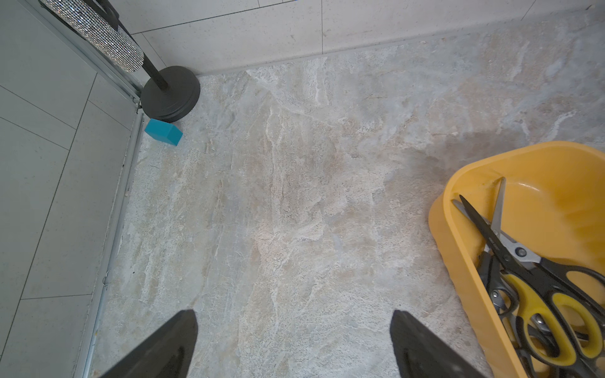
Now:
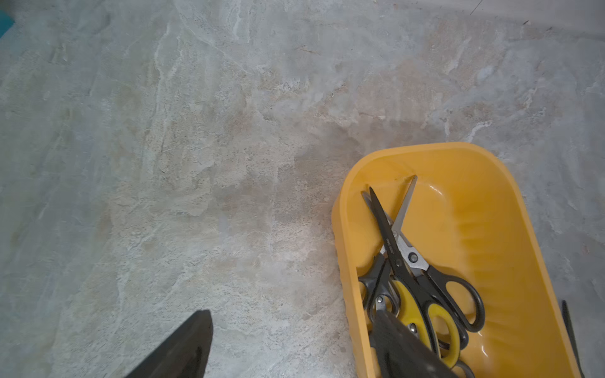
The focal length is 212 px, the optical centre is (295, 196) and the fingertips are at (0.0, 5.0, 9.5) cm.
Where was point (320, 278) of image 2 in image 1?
[430, 280]
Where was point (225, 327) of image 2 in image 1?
[356, 326]
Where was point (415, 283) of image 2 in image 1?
[531, 275]
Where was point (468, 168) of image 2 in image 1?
[561, 162]
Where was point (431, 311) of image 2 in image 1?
[557, 301]
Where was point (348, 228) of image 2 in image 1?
[457, 232]
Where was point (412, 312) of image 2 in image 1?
[535, 302]
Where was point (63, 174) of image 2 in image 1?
[224, 224]
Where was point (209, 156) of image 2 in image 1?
[316, 194]
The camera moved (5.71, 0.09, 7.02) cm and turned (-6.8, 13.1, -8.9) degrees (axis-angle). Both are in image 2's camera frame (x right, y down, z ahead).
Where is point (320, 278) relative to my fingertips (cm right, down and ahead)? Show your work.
Match in image 1: (430, 280)
Lens distortion: small
Without the rotation = (430, 280) rotated by (6.8, -13.1, 8.9) degrees = (356, 259)
Shift in x = 356 - 320 = 36 px
Pixels from centre = 356 - 295 = 61 px
Depth = (focal length * move right - pixels from centre * move ahead) / shift = (212 * 5.71 - 61 * 7.02) / 36 = (1210.52 - 428.22) / 36 = 782.3 / 36 = 21.7 cm
Right of the camera ~ 2.6 cm
Down from the camera ~ 7.9 cm
Offset = (right, down, depth) - fingertips = (2.6, 7.9, 21.7) - (0.0, 5.0, 9.5) = (2.6, 2.9, 12.2) cm
Between the fingers? no
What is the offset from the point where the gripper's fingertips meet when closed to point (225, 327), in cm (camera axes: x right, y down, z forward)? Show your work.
Match in image 1: (356, 326)
Lens distortion: small
Without the rotation = (356, 326) rotated by (6.8, -13.1, 8.9) degrees = (287, 294)
Shift in x = 287 - 225 = 62 px
Pixels from centre = 287 - 295 = -8 px
Depth = (focal length * move right - pixels from centre * move ahead) / shift = (212 * 5.71 - (-8) * 7.02) / 62 = (1210.52 - (-56.16)) / 62 = 1266.68 / 62 = 20.4 cm
Right of the camera ~ -6.8 cm
Down from the camera ~ 11.8 cm
Offset = (right, down, depth) - fingertips = (-6.8, 11.8, 20.4) - (0.0, 5.0, 9.5) = (-6.8, 6.8, 10.9) cm
Between the fingers? no
